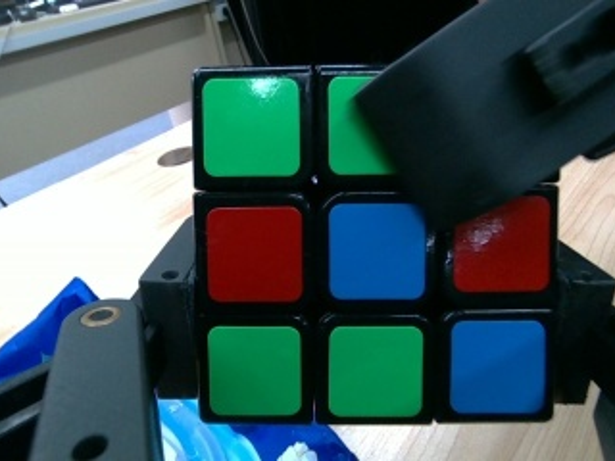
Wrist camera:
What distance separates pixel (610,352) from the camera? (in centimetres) approximately 6.3 centimetres
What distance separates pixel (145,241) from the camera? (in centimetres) approximately 33.4 centimetres
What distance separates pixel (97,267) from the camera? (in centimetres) approximately 31.4 centimetres
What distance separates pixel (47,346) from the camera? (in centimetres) approximately 21.6 centimetres
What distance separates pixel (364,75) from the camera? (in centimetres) approximately 6.3 centimetres
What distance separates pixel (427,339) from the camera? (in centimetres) approximately 6.7 centimetres
